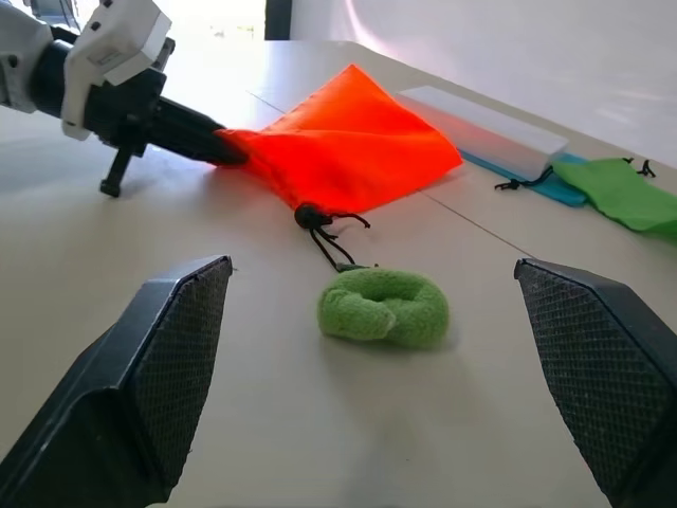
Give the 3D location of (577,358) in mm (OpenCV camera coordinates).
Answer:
(45, 19, 76)

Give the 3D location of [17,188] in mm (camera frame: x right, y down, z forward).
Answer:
(-217, -44, 284)

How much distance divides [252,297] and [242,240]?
0.056 meters

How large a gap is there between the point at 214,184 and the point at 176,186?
2.9cm

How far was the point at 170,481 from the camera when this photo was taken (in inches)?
2.63

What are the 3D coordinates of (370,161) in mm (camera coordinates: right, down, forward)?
(31, -78, 354)

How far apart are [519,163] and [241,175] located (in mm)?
281

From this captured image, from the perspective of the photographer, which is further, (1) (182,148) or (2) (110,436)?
(1) (182,148)

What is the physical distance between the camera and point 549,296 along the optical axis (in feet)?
0.284

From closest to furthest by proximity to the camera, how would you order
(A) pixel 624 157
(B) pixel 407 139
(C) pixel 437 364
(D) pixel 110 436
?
(D) pixel 110 436
(C) pixel 437 364
(B) pixel 407 139
(A) pixel 624 157

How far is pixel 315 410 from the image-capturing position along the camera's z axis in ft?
0.597

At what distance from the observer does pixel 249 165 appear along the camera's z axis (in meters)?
0.340

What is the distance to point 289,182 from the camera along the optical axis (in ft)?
1.063

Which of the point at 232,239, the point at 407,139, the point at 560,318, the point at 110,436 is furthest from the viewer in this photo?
the point at 407,139

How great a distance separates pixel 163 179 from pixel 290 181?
0.099m

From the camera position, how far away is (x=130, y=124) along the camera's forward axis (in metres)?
0.278

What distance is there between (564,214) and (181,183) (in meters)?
0.338

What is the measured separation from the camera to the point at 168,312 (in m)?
0.068

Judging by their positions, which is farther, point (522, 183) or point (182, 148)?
point (522, 183)

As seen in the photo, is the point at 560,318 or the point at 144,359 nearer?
the point at 144,359

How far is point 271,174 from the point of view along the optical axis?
1.082 feet

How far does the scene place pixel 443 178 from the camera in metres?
0.414
